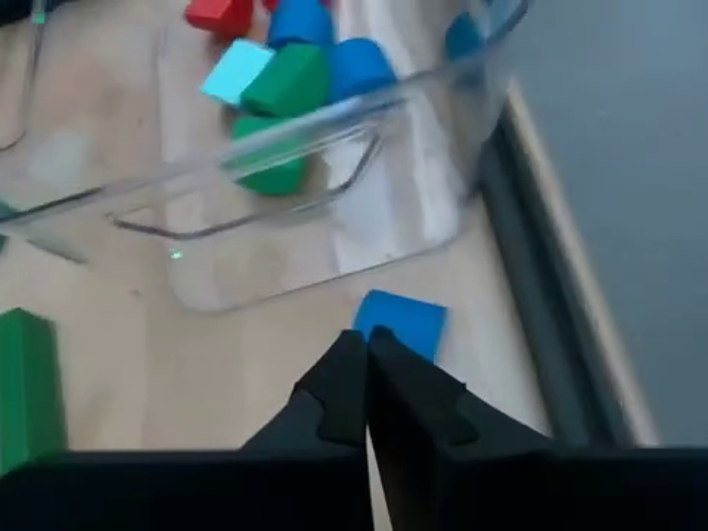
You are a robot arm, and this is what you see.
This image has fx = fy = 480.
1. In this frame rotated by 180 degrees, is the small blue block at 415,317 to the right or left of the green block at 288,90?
left
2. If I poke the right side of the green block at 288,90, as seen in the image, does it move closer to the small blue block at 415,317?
no
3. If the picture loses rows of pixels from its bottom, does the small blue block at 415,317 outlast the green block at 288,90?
no
